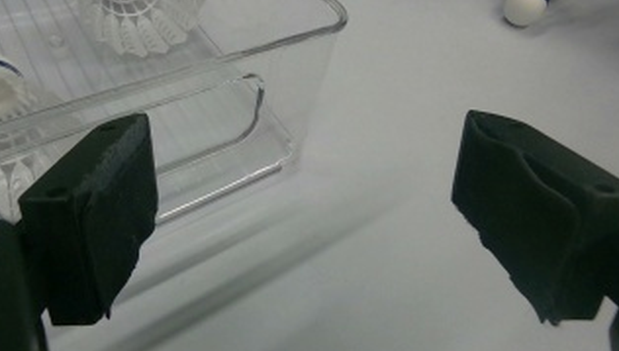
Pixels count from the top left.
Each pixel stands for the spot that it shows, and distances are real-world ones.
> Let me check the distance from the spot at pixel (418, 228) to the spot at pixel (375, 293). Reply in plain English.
My estimate is 1.5 inches.
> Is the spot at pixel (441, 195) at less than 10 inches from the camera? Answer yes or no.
yes
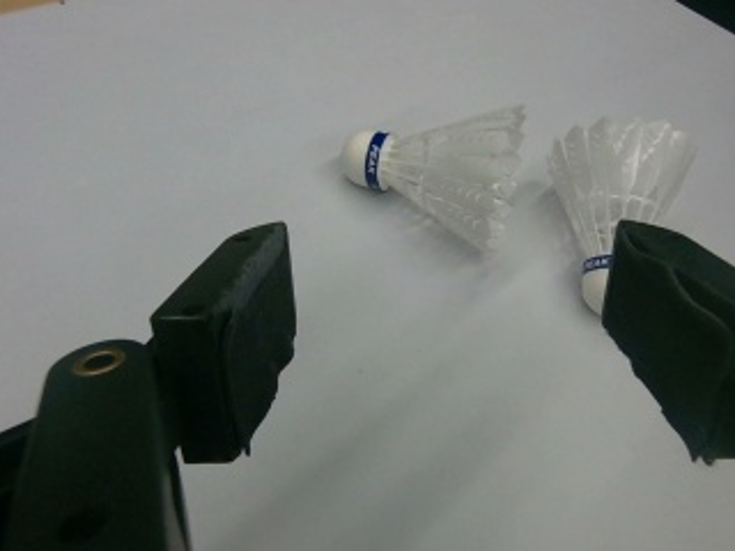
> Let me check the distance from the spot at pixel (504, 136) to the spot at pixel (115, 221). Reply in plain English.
My estimate is 6.4 inches.
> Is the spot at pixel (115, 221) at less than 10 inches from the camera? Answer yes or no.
yes
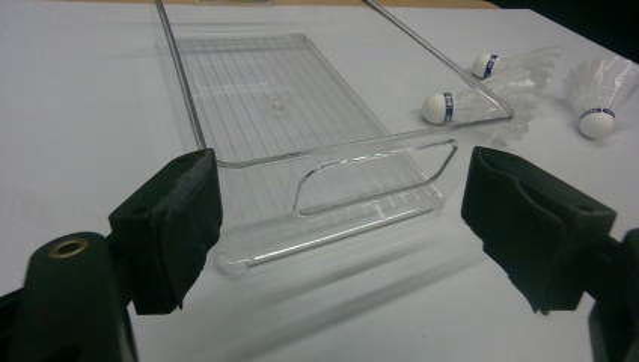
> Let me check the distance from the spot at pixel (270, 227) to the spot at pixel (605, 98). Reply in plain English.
My estimate is 14.0 inches.
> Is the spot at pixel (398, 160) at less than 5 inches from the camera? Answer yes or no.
no
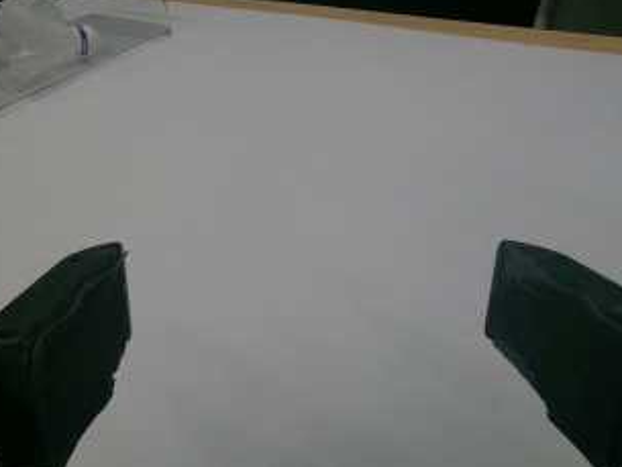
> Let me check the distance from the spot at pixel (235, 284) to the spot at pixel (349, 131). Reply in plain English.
My estimate is 5.6 inches.
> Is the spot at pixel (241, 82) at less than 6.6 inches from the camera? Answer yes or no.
no
